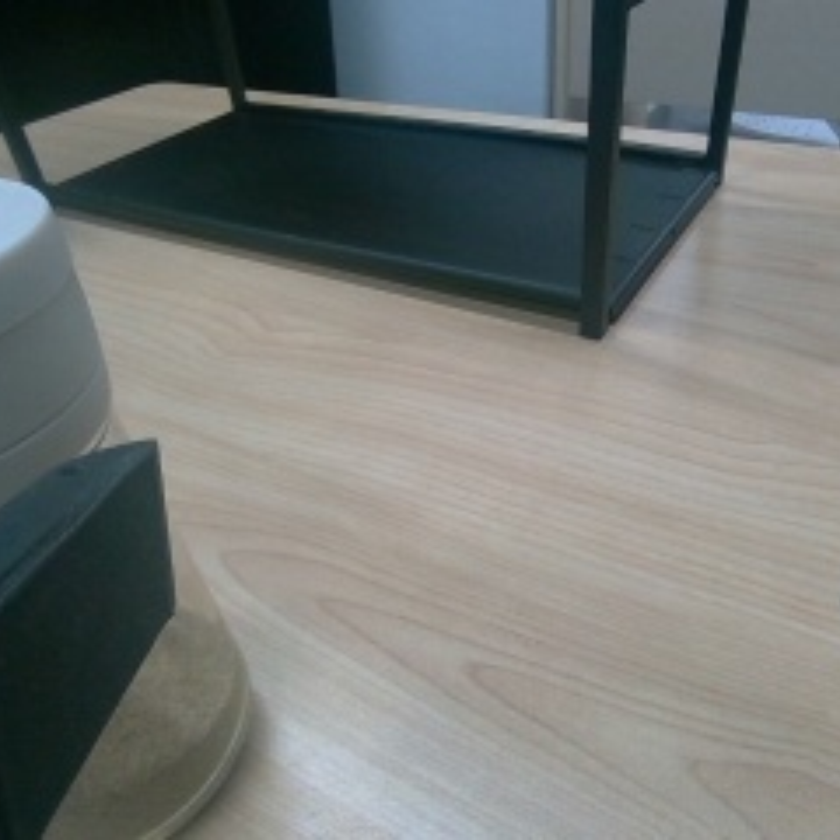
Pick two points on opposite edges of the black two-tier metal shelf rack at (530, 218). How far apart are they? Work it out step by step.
Physical size ≈ 48.7 cm
Edge pixels: (19, 169), (722, 169)
Size in pixels = 722 - 19 = 703 px
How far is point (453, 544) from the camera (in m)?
0.263
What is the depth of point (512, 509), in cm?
27.5
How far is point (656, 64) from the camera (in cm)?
156.0
